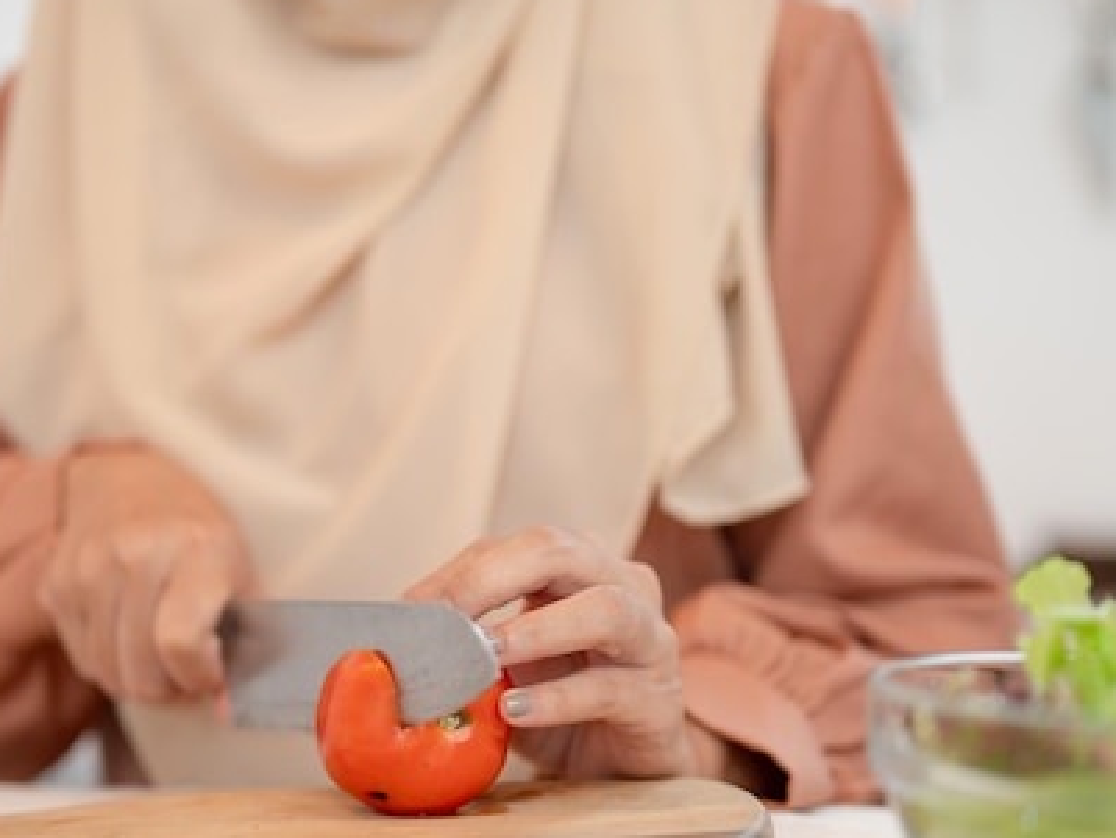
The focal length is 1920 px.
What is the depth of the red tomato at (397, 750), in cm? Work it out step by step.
Edges: (315, 732), (511, 732)
Actual span ≈ 7.9 cm
Span in pixels = 511 - 315 = 196 px
Depth = focal length · actual span / span in pixels = 1920 · 7.9 / 196 = 77.4 cm
